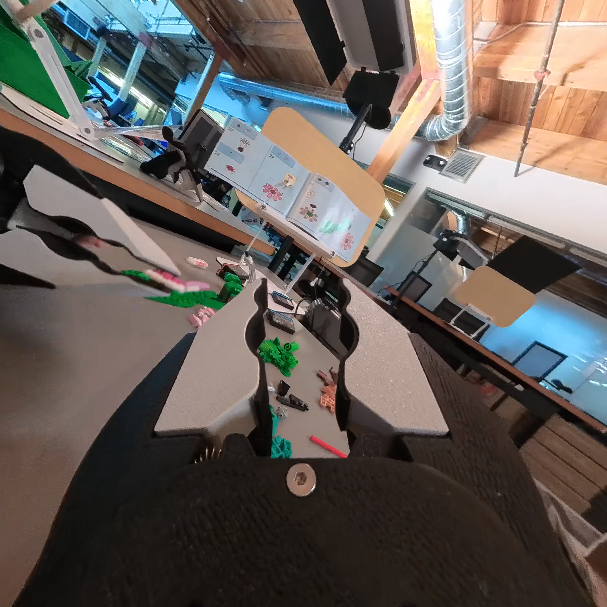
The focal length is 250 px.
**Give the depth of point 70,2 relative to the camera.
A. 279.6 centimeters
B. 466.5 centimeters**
B

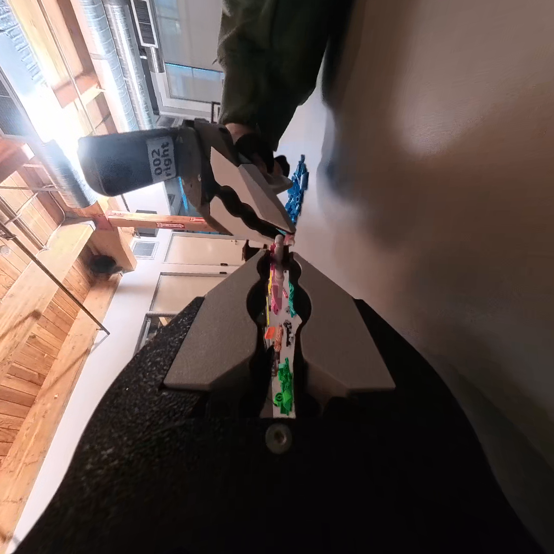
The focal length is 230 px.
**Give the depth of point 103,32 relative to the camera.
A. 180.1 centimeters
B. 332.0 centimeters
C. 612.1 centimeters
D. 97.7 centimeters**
B

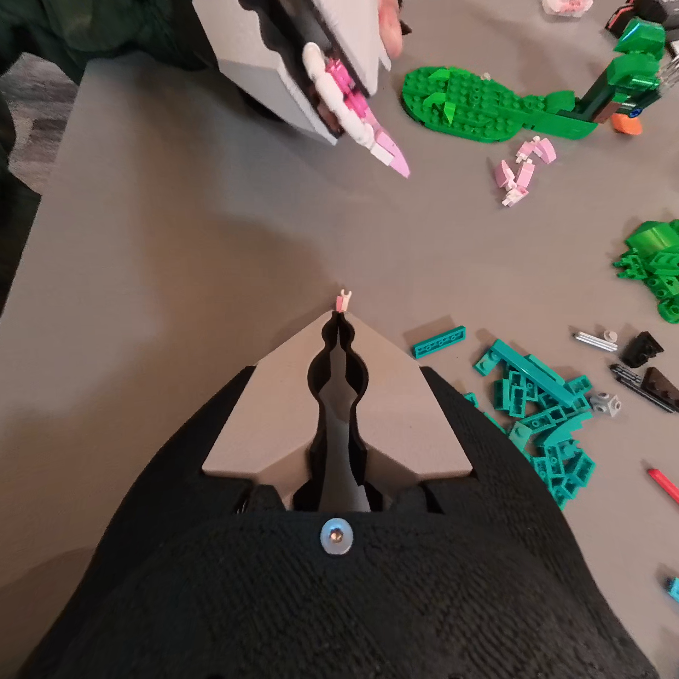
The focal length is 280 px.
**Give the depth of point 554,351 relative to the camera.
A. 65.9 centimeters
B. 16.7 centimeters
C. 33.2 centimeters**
B

